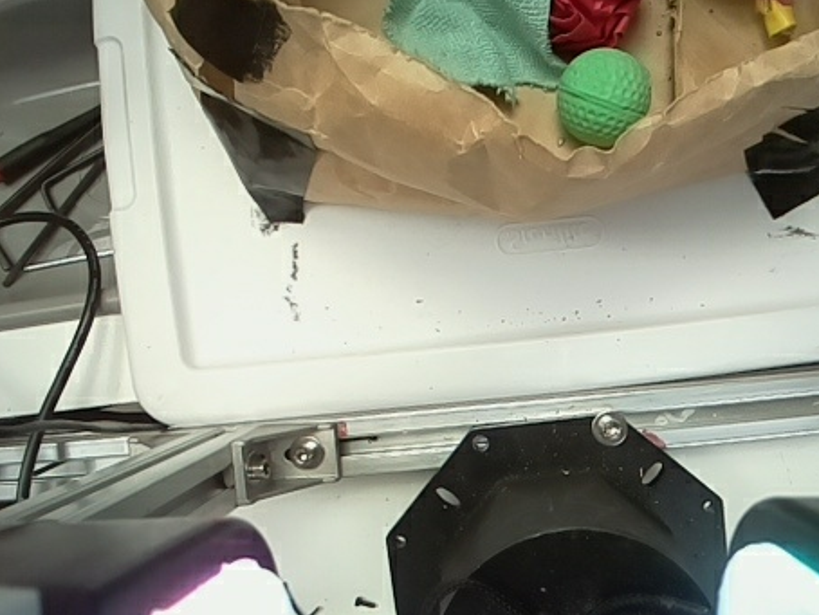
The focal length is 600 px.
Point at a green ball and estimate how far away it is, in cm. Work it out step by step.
Pixel: (607, 87)
Edges: (566, 130), (635, 61)
Size in the image = sqrt((635 - 566)**2 + (130 - 61)**2) = 98 px
Actual size ~ 4.0 cm
Distance from the camera = focal length * actual size / size in the image = 600 * 4.0 / 98 = 24.5 cm
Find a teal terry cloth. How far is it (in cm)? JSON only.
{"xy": [469, 4], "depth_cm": 26.2}
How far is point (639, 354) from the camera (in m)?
0.281
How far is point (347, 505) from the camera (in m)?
0.284
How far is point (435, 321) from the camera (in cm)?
28.2
